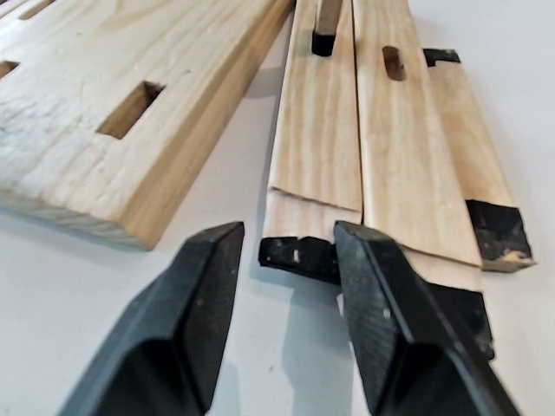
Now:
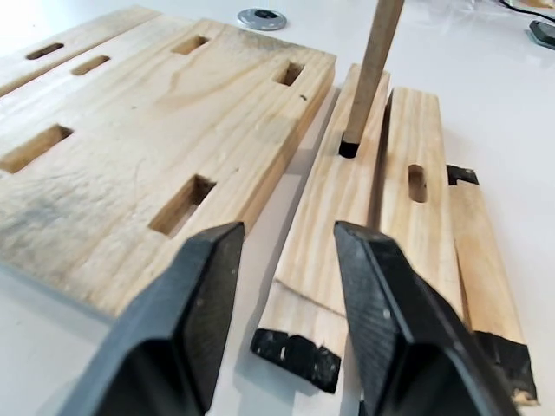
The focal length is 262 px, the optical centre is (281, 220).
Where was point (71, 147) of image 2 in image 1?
[18, 77]
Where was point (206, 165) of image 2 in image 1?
[155, 71]
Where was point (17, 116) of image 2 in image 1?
out of view
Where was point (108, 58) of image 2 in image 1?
[54, 0]
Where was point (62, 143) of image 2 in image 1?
[9, 75]
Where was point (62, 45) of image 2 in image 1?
out of view
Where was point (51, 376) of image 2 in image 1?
[29, 289]
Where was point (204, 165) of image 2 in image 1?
[152, 72]
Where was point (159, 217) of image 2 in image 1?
[106, 123]
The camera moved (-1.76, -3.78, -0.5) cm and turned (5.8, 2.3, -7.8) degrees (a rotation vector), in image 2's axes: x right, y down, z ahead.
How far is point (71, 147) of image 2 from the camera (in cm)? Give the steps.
Same point in image 1: (18, 77)
Lens distortion: too large to triangulate
Estimated depth ~ 13.3 cm
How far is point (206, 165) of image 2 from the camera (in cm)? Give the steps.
Same point in image 1: (155, 71)
Lens distortion: small
Corrected for the turn = (155, 71) rotated by (-5.8, -2.3, 7.8) degrees = (168, 86)
Shift in y = 86 - 165 = -79 px
Pixels from centre = 86 - 220 = -134 px
Depth = (focal length * move down - pixels from centre * move ahead) / shift = (262 * (-3.78) - (-134) * (-0.5)) / (-79) = (-990.36 - 67) / (-79) = -1057.36 / (-79) = 13.4 cm
